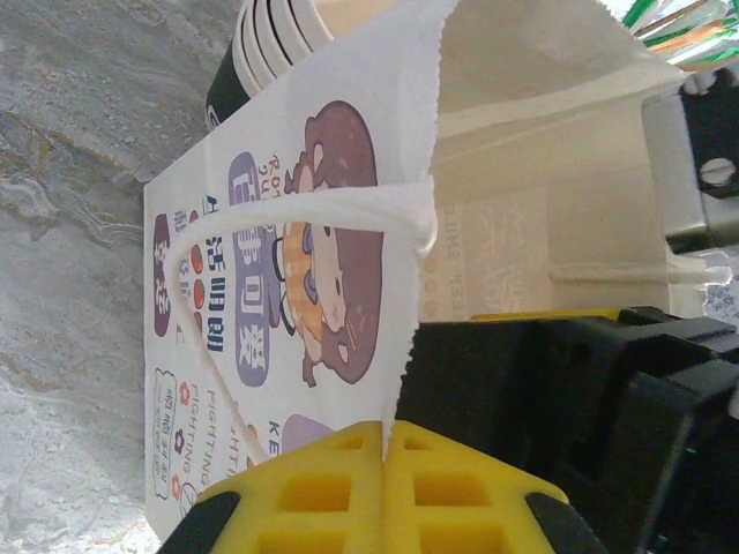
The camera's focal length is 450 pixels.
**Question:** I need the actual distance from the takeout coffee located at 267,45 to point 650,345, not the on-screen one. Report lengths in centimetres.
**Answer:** Approx. 20.8 cm

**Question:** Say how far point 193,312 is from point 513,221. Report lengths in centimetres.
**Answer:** Approx. 16.0 cm

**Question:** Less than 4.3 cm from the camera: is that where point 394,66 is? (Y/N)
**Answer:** N

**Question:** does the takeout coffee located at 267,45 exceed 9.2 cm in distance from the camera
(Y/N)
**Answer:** Y

